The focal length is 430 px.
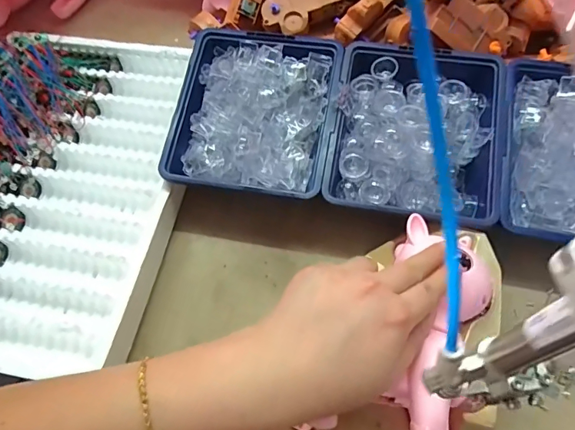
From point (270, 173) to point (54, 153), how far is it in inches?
8.53

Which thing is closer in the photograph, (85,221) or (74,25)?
(85,221)

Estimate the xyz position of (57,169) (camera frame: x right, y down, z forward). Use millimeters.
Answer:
(-224, -45, 422)

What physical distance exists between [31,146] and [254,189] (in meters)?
0.227

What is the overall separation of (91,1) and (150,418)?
0.556 m

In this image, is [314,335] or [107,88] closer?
[314,335]

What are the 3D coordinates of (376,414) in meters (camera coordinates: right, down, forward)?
(0.063, 0.141, 0.305)

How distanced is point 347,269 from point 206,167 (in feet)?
0.600

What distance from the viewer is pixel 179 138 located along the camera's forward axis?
0.394 metres

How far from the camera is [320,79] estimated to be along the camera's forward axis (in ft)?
1.359

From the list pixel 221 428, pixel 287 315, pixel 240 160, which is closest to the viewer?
pixel 221 428

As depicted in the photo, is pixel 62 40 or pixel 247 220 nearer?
pixel 247 220

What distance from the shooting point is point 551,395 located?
1.110 feet

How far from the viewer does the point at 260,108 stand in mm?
406

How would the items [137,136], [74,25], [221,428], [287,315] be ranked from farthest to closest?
[74,25] > [137,136] > [287,315] > [221,428]

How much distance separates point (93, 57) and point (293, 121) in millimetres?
246

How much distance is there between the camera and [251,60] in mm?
408

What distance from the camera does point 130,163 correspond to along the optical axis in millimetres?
421

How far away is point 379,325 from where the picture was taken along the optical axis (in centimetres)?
23.4

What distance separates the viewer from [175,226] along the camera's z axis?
40.9 centimetres

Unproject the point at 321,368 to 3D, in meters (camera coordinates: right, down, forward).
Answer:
(0.018, 0.079, 0.222)

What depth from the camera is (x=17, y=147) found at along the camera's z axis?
0.410 meters
